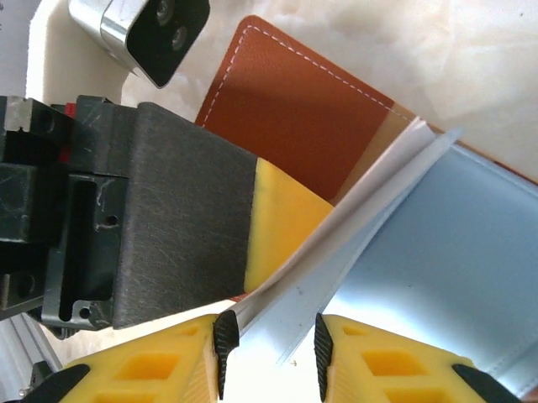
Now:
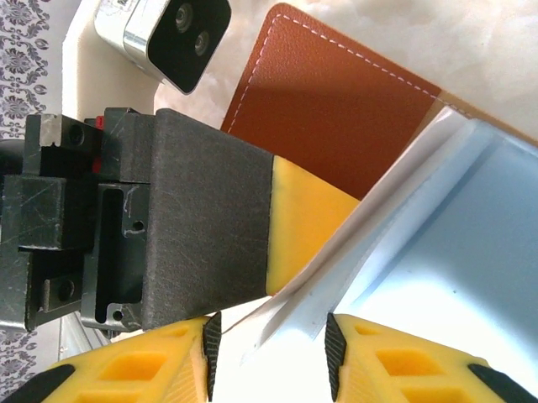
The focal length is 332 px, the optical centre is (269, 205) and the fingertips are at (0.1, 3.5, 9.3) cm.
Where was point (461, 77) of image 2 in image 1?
[420, 95]
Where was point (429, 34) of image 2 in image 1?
[392, 54]
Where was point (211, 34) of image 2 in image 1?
[189, 29]
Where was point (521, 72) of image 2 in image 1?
[469, 94]
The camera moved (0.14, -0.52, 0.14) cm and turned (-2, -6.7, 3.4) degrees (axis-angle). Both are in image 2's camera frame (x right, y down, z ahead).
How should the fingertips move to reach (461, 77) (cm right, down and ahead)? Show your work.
Match in image 1: (420, 95)
Lens distortion: small
Without the rotation = (420, 95) rotated by (2, 6.7, -3.4) degrees = (464, 64)
Shift in y = 64 − 77 = -13 px
Pixels from centre = 64 − 205 = -141 px
Depth = (focal length × move down − pixels from centre × move ahead) ÷ shift = (332 × (-0.52) − (-141) × 0.14) ÷ (-13) = (-172.64 − (-19.74)) ÷ (-13) = -152.9 ÷ (-13) = 11.8 cm
Right of the camera ≈ 7.0 cm
Down from the camera ≈ -4.6 cm
From the fingertips = (right, down, depth) − fingertips = (7.0, -4.6, 11.8) − (0.1, 3.5, 9.3) = (6.9, -8.1, 2.5) cm
Between the fingers? no
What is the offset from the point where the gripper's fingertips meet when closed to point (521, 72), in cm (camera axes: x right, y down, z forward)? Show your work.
Match in image 1: (469, 94)
Lens distortion: small
Without the rotation = (469, 94) rotated by (2, 6.7, -3.4) degrees = (521, 57)
Shift in y = 57 − 72 = -15 px
Pixels from centre = 57 − 205 = -148 px
Depth = (focal length × move down − pixels from centre × move ahead) ÷ shift = (332 × (-0.52) − (-148) × 0.14) ÷ (-15) = (-172.64 − (-20.72)) ÷ (-15) = -151.92 ÷ (-15) = 10.1 cm
Right of the camera = (x − centre x) × depth ÷ focal length = (521 − 269) × 10.1 ÷ 332 = 7.7 cm
Down from the camera = (y − centre y) × depth ÷ focal length = (72 − 205) × 10.1 ÷ 332 = -4.0 cm
From the fingertips = (right, down, depth) − fingertips = (7.7, -4.0, 10.1) − (0.1, 3.5, 9.3) = (7.6, -7.5, 0.8) cm
Between the fingers? no
